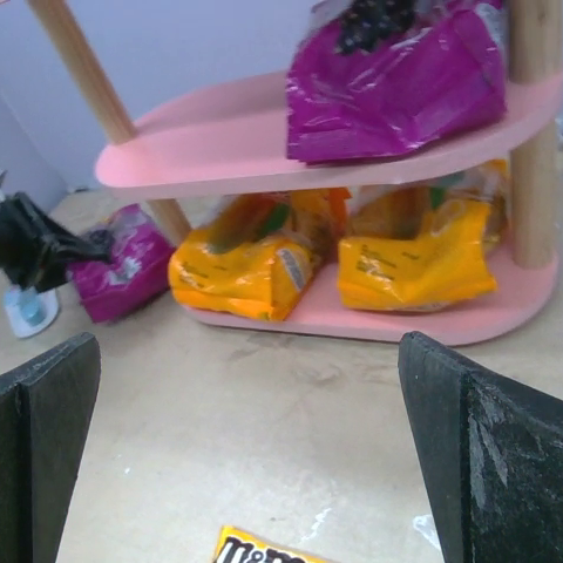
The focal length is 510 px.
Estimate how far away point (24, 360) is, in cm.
64.1
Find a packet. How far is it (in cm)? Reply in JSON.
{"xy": [246, 260], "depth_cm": 48.9}
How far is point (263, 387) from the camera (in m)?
0.474
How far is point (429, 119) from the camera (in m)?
0.291
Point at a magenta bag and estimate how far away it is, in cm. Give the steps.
Position in the image: (381, 102)
Edge pixels: (287, 83), (504, 79)
Span in the image = √((504 - 287)² + (83 - 79)²) = 217 px
Physical span ≈ 12.3 cm
Distance = focal length · physical span / span in the image = 510 · 12.3 / 217 = 28.9 cm
